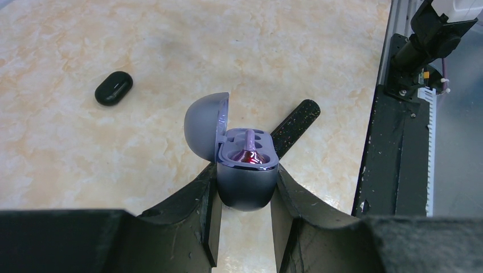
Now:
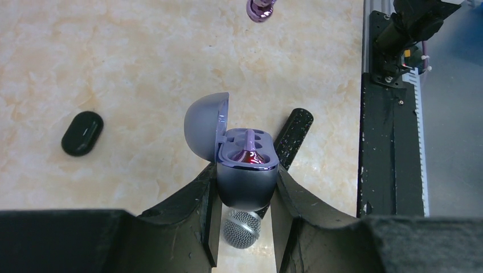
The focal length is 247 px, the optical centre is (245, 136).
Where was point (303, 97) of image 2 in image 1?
[315, 95]
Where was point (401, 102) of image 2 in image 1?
[413, 115]
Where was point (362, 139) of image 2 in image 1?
[368, 142]
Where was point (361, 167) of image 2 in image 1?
[364, 167]
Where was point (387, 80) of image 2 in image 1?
[401, 93]
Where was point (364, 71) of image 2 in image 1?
[379, 83]
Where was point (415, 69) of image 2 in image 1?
[433, 89]
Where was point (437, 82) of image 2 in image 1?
[455, 105]
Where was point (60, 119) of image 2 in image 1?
[99, 75]
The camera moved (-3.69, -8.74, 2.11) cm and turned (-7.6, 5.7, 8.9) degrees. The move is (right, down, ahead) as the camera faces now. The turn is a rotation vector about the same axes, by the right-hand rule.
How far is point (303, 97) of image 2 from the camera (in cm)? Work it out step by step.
Same point in image 1: (315, 95)
Lens distortion: small
With the camera's turn undone = (315, 95) rotated by (7.6, -5.7, -8.9) degrees = (281, 53)
Disparity in y = 53 - 97 = -44 px
Pixels from centre = 53 - 136 = -83 px
Depth = (focal length × move down - pixels from centre × move ahead) / disparity = (247 × (-8.74) - (-83) × 2.11) / (-44) = (-2158.78 - (-175.13)) / (-44) = -1983.65 / (-44) = 45.1 cm
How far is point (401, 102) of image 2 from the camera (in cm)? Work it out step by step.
Same point in image 1: (413, 115)
Lens distortion: small
With the camera's turn undone = (413, 115) rotated by (7.6, -5.7, -8.9) degrees = (376, 60)
Disparity in y = 60 - 102 = -42 px
Pixels from centre = 60 - 136 = -76 px
Depth = (focal length × move down - pixels from centre × move ahead) / disparity = (247 × (-8.74) - (-76) × 2.11) / (-42) = (-2158.78 - (-160.36)) / (-42) = -1998.42 / (-42) = 47.6 cm
